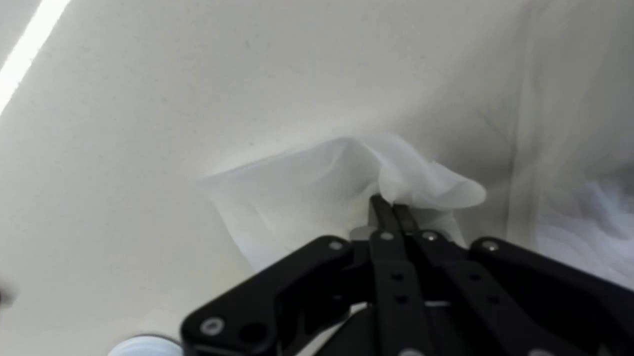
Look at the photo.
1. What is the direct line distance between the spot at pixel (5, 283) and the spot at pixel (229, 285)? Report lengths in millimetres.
I'd say 113 millimetres.
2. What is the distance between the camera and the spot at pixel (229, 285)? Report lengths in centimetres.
It's about 18.5 centimetres away.
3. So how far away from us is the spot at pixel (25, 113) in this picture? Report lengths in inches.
The depth is 6.3 inches.
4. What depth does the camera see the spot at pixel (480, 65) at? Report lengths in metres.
Looks like 0.152 metres.
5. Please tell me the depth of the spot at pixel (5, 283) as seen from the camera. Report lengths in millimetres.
That's 185 millimetres.
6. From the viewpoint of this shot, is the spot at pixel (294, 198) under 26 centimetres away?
yes
